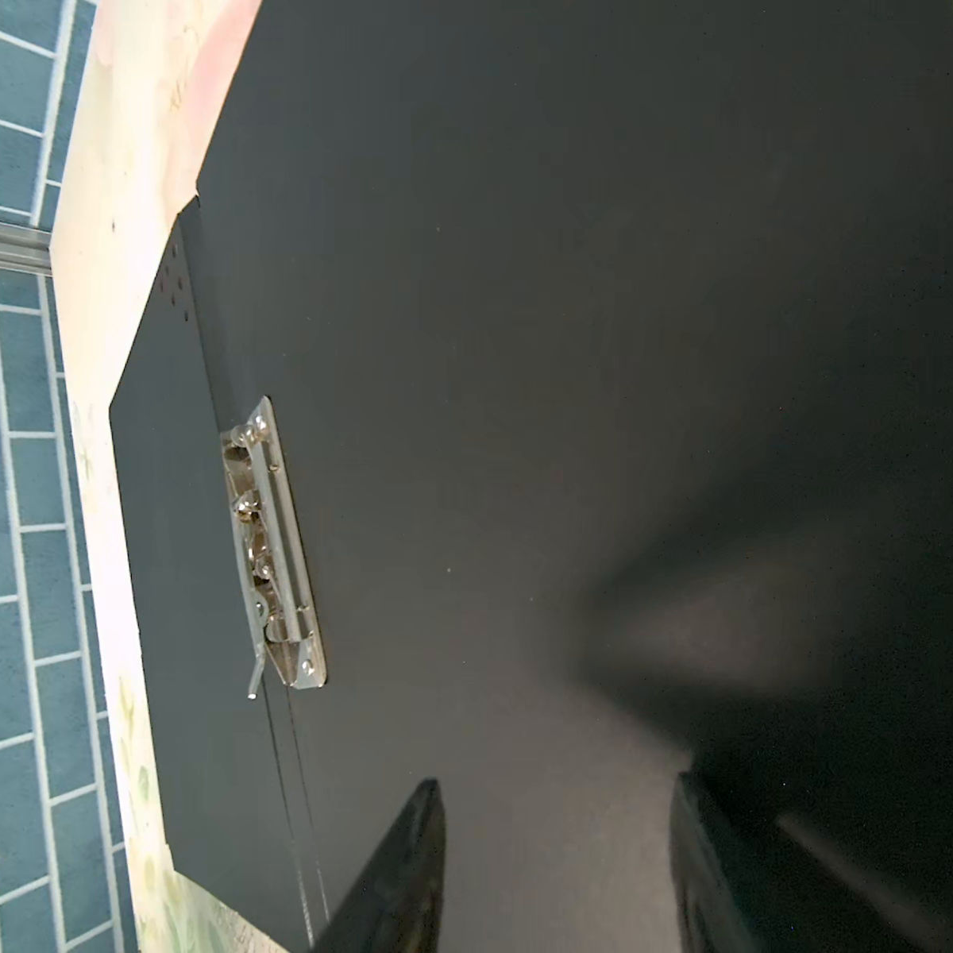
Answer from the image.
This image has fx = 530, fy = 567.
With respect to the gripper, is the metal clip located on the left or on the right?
Relative to the gripper, the metal clip is on the left.
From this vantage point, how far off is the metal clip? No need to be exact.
From the lens, the metal clip is about 20 centimeters away.
